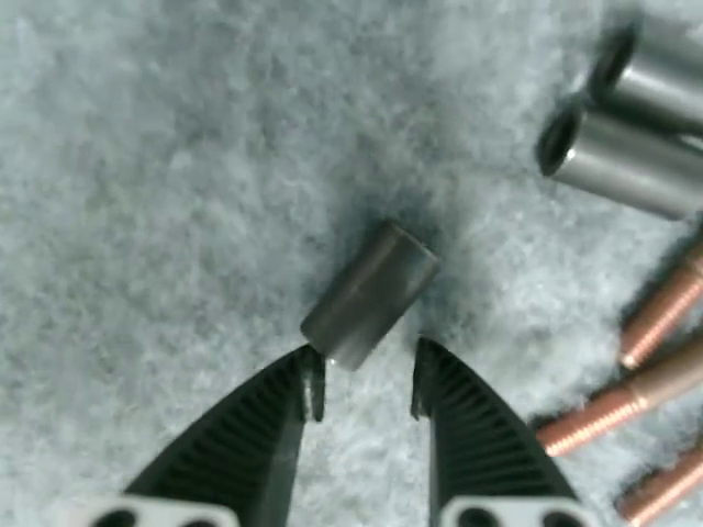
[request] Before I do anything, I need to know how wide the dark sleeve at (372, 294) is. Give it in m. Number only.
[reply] 0.017
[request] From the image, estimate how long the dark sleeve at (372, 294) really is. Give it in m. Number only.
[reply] 0.035
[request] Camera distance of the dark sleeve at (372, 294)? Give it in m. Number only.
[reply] 0.115
